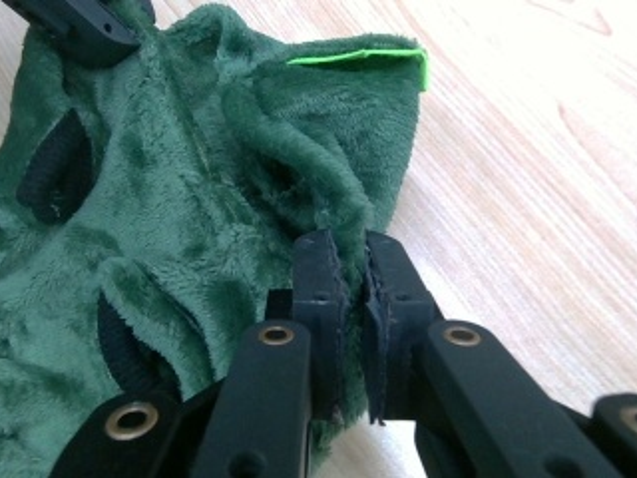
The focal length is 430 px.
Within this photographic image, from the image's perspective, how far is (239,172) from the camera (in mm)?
122

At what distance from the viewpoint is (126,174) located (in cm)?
12.3

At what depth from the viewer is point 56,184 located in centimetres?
12.8

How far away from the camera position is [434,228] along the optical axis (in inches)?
6.97

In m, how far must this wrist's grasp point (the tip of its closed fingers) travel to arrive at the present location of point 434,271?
0.070

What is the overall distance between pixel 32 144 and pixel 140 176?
4.0 centimetres

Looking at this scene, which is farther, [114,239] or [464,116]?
[464,116]

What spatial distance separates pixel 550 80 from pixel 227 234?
0.175 m

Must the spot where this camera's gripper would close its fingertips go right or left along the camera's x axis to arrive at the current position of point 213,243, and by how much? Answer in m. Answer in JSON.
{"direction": "left", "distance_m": 0.032}

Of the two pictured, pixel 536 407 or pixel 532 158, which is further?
pixel 532 158

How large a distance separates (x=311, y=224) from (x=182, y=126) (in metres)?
0.045

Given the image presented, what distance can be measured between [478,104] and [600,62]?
6.2 cm

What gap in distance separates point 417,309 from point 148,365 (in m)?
0.067

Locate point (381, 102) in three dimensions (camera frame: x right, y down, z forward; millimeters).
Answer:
(15, -34, 108)

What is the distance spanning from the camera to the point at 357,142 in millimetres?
111

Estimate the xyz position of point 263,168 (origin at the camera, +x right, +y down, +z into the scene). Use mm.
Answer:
(-15, -19, 119)

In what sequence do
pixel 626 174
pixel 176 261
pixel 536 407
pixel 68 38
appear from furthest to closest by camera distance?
1. pixel 626 174
2. pixel 68 38
3. pixel 176 261
4. pixel 536 407

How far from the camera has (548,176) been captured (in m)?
0.183

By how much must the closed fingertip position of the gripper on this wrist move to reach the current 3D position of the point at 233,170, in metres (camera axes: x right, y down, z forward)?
(-0.030, -0.026, 0.009)

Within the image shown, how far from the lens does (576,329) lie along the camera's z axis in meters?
0.161

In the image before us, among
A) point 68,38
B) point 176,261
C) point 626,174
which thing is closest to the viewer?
point 176,261

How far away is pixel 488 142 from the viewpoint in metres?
0.190

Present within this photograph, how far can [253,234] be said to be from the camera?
0.344 ft

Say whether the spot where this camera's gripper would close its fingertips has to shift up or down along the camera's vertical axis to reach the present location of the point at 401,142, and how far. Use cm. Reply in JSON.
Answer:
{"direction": "up", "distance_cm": 3.2}

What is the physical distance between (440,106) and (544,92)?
4.7cm

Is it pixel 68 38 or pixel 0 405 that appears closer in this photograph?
pixel 0 405

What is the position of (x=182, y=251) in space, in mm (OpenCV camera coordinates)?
(-34, 3, 108)
